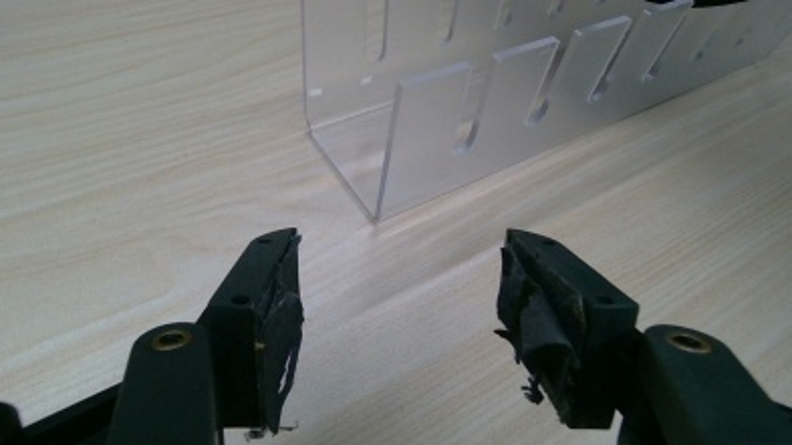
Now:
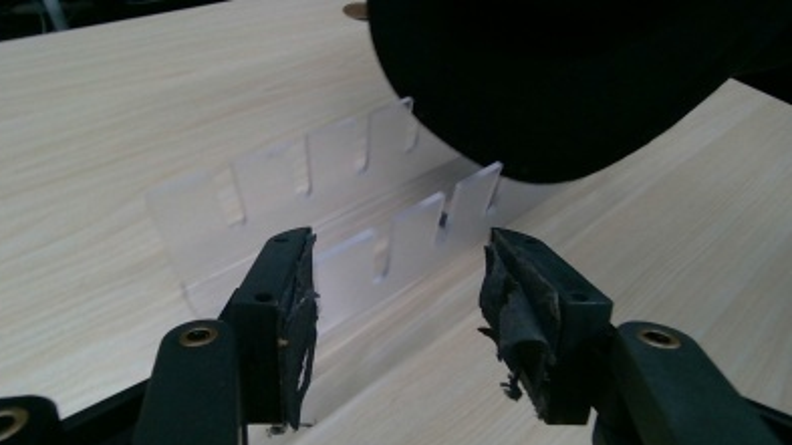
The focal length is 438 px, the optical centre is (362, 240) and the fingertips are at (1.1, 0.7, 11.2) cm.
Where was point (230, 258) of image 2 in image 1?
[369, 99]
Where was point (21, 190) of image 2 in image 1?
[140, 30]
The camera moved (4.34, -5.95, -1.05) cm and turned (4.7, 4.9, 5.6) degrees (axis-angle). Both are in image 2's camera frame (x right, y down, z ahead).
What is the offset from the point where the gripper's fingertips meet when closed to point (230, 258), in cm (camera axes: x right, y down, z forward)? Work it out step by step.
Match in image 1: (369, 99)
Lens distortion: small
Corrected for the turn = (369, 99) rotated by (-4.7, -4.9, -5.6) degrees = (320, 139)
Shift in y = 139 - 258 = -119 px
Pixels from centre = 139 - 240 = -101 px
Depth = (focal length * move down - pixels from centre * move ahead) / shift = (438 * (-5.95) - (-101) * (-1.05)) / (-119) = (-2606.1 - 106.05) / (-119) = -2712.15 / (-119) = 22.8 cm
Right of the camera = (x - centre x) * depth / focal length = (230 - 362) * 22.8 / 438 = -6.9 cm
Down from the camera = (y - centre y) * depth / focal length = (258 - 240) * 22.8 / 438 = 0.9 cm
Offset = (right, down, depth) - fingertips = (-6.9, 0.9, 22.8) - (1.1, 0.7, 11.2) = (-8.0, 0.2, 11.6) cm
Is that point where the fingertips would close? no
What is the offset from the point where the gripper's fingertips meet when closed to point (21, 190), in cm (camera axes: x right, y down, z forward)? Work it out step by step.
Match in image 1: (140, 30)
Lens distortion: small
Corrected for the turn = (140, 30) rotated by (-4.7, -4.9, -5.6) degrees = (81, 88)
Shift in y = 88 - 190 = -102 px
Pixels from centre = 88 - 240 = -152 px
Depth = (focal length * move down - pixels from centre * move ahead) / shift = (438 * (-5.95) - (-152) * (-1.05)) / (-102) = (-2606.1 - 159.6) / (-102) = -2765.7 / (-102) = 27.1 cm
Right of the camera ~ -21.4 cm
Down from the camera ~ -3.2 cm
Offset = (right, down, depth) - fingertips = (-21.4, -3.2, 27.1) - (1.1, 0.7, 11.2) = (-22.5, -3.9, 15.9) cm
Is that point where the fingertips would close? no
